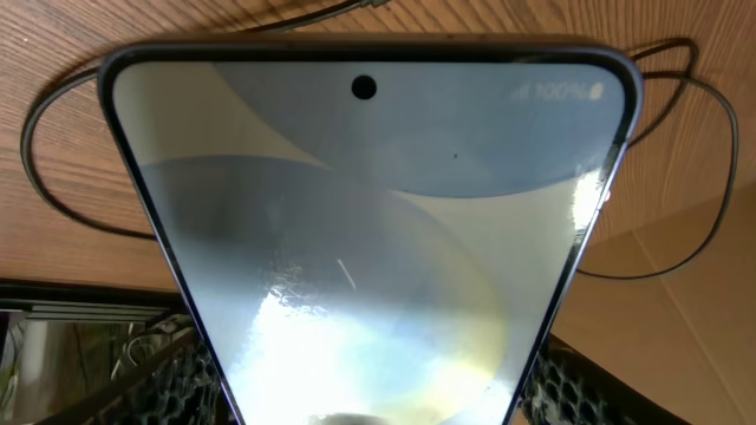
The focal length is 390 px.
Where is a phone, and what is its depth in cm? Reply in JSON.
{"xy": [371, 171], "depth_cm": 6.1}
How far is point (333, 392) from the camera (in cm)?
9.2
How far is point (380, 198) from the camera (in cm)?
6.4
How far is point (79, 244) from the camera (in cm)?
32.9
